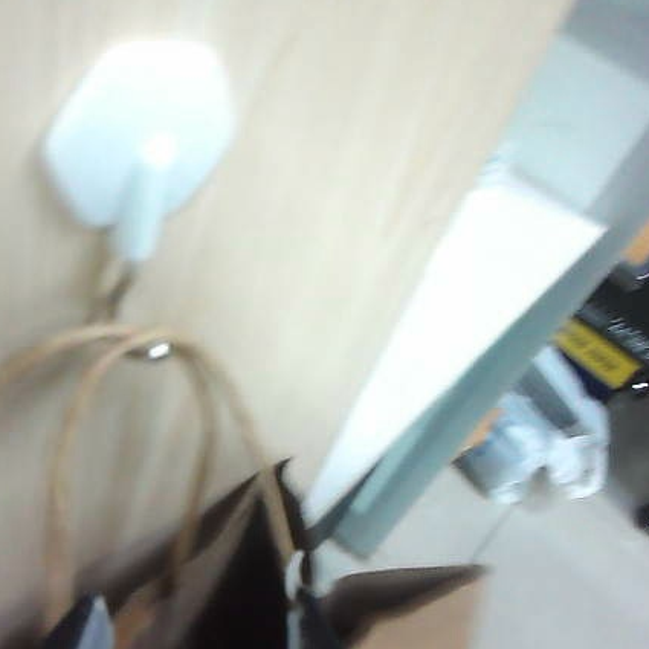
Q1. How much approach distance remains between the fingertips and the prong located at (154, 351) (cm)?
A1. 5

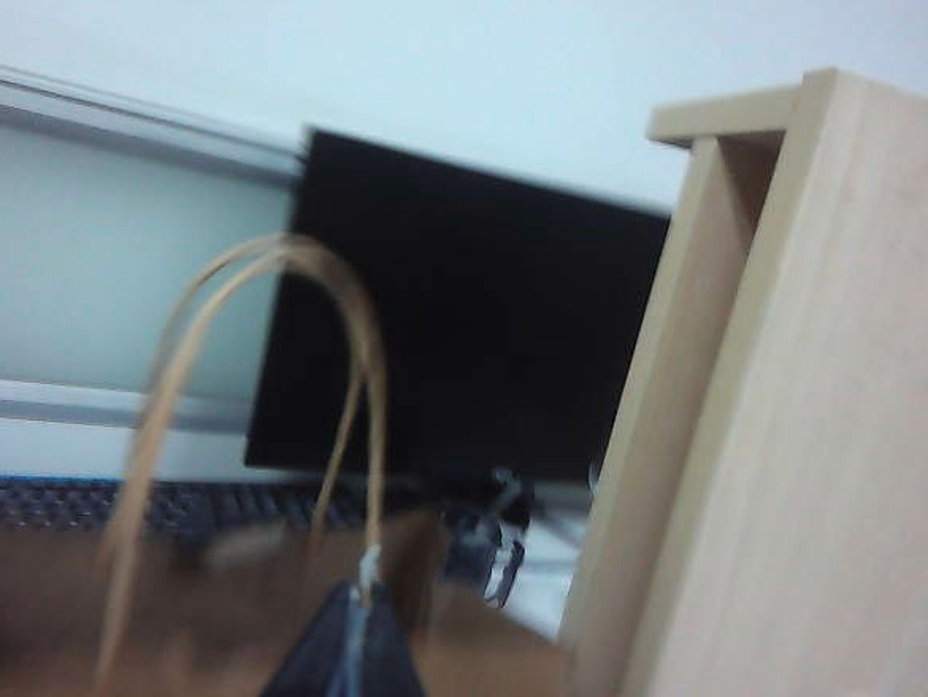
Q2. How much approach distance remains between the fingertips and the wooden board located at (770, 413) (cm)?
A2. 13

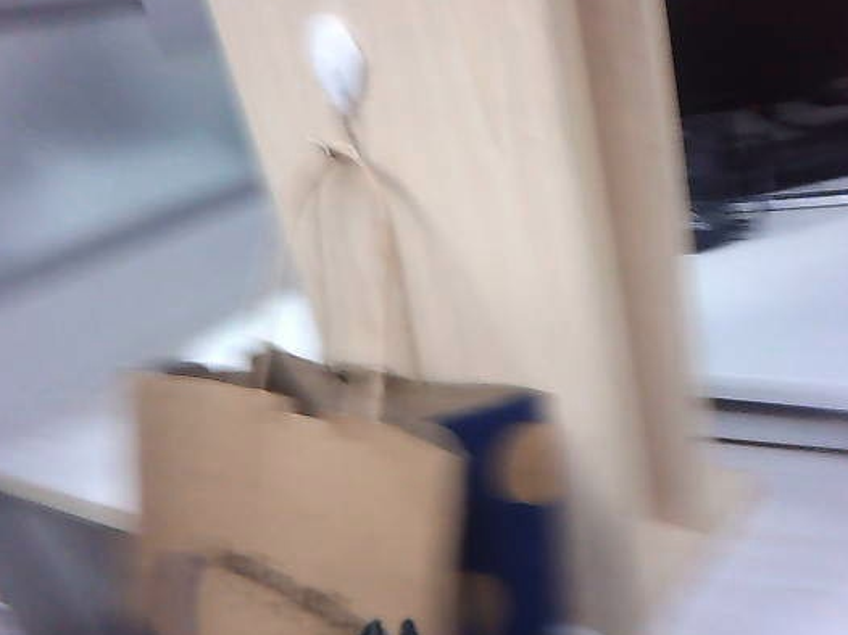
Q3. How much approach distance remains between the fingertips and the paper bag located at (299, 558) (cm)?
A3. 15

